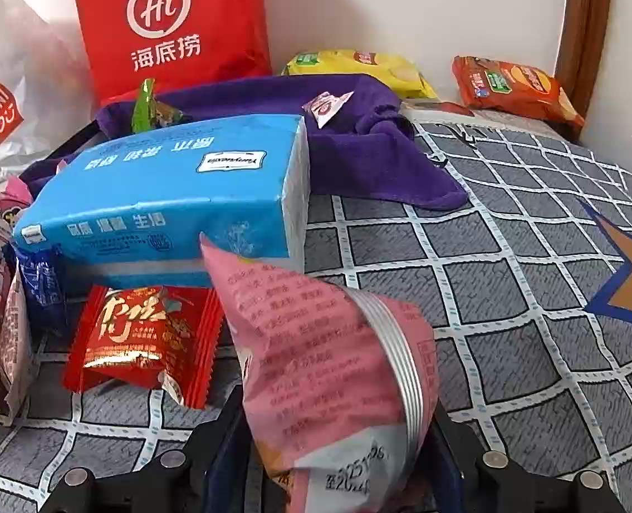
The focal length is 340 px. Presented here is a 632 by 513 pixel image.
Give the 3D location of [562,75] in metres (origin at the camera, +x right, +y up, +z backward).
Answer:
(0.394, 0.322, -0.403)

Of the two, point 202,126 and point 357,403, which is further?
point 202,126

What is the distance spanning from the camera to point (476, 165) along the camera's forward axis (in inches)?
9.51

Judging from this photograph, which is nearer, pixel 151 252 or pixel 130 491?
pixel 130 491

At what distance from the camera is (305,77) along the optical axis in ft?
1.150

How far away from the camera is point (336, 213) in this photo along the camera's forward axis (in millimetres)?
200

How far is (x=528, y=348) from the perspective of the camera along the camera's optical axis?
0.124m

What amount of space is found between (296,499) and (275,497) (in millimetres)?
28

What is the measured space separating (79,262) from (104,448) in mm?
92

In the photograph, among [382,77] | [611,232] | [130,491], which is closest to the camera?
[130,491]

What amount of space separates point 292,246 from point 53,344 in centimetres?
14.0

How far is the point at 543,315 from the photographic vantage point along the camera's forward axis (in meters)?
0.135

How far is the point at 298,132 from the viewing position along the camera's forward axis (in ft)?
0.525

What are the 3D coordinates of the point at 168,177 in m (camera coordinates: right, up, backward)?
(-0.061, 0.035, -0.133)

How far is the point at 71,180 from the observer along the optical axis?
0.487 feet

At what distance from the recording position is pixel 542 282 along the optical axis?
0.151 metres

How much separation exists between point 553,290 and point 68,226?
0.789 feet

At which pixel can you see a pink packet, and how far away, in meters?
(326, 371), 0.077 meters
